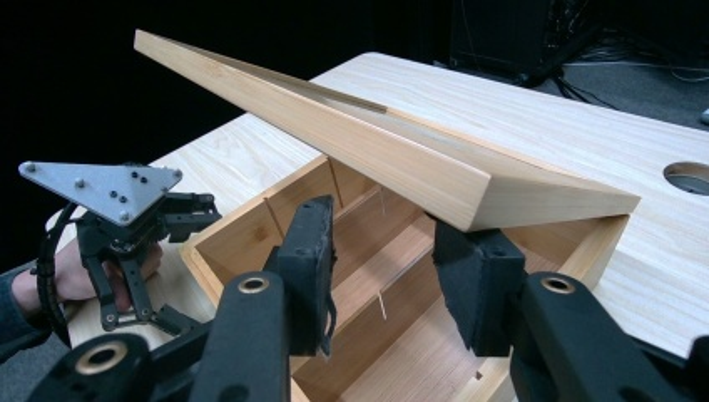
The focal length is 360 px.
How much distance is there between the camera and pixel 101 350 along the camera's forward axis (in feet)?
0.18

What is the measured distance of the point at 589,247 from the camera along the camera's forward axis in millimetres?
221

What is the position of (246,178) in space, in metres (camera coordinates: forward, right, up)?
(0.471, -0.139, 0.029)

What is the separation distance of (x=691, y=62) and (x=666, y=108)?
386 mm

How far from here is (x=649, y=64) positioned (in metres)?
1.73

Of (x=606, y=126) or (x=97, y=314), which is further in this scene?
(x=606, y=126)

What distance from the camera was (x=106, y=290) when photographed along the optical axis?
26.4 centimetres

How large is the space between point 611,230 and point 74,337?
44.6 cm

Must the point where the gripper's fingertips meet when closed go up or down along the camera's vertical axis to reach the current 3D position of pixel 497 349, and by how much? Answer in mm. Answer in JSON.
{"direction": "down", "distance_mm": 25}

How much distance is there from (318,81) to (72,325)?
499 millimetres

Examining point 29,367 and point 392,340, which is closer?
point 392,340

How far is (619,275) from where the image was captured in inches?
11.10

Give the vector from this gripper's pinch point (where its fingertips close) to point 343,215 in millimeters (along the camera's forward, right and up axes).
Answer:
(167, -17, -5)

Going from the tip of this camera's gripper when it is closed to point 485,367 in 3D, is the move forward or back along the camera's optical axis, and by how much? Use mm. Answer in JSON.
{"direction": "forward", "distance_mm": 66}

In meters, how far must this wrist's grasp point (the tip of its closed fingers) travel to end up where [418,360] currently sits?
0.18

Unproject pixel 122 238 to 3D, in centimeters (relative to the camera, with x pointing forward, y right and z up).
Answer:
(27.7, -17.7, -2.9)

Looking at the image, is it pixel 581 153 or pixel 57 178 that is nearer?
pixel 57 178

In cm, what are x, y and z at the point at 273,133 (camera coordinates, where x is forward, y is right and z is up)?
(54.3, -12.0, 10.1)

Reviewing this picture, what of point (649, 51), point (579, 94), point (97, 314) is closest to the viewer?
point (97, 314)

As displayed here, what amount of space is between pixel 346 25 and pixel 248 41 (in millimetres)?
373

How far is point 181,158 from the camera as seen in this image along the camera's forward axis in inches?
21.17

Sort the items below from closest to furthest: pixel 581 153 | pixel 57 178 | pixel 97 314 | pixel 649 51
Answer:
pixel 57 178
pixel 97 314
pixel 581 153
pixel 649 51

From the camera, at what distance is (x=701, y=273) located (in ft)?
0.89

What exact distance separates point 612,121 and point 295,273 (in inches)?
19.14

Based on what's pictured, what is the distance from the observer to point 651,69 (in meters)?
1.70

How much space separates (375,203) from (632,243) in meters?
0.22

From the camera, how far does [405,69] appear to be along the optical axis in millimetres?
631
